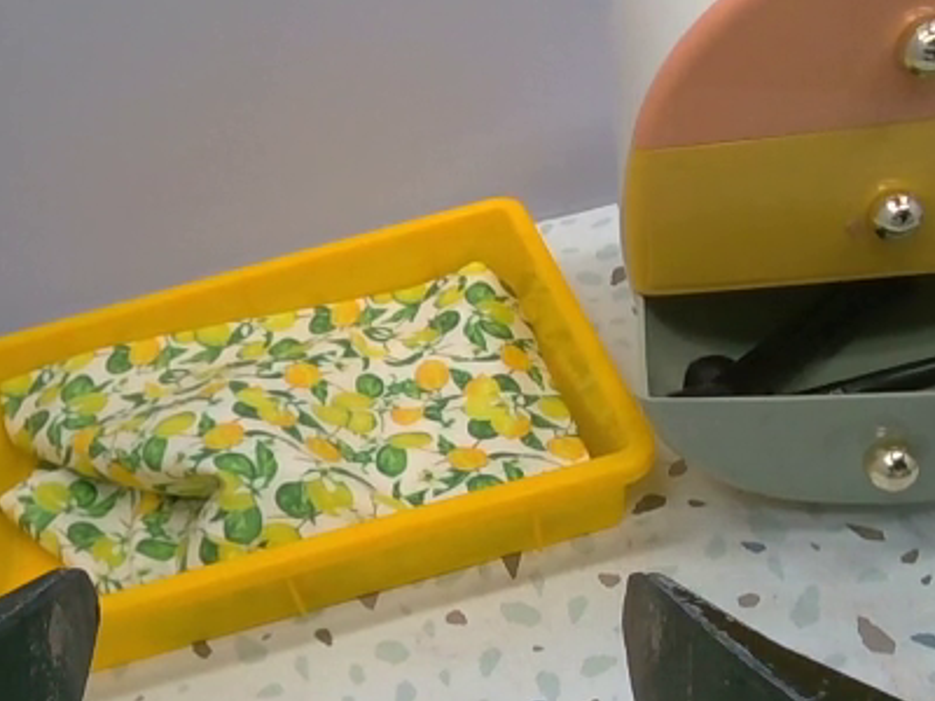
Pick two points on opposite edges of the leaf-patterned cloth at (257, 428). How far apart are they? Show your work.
Physical size: about 32.9 cm
Edges: (1, 499), (535, 351)
Size in pixels = sqrt((535 - 1)^2 + (499 - 351)^2) = 554 px
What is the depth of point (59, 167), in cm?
62.5
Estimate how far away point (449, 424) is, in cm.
51.0
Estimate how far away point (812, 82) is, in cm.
36.5
